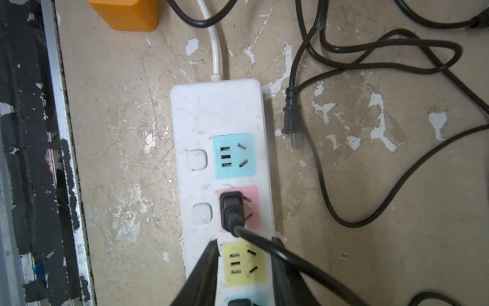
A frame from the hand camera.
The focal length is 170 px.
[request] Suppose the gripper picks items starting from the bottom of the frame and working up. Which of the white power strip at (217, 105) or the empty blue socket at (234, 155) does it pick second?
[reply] the white power strip
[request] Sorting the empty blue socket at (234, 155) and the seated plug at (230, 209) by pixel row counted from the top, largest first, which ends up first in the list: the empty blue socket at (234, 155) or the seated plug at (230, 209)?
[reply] the seated plug
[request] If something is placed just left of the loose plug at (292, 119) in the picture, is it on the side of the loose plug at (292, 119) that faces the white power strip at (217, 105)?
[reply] yes
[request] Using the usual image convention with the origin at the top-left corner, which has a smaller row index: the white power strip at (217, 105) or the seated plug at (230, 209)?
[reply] the white power strip
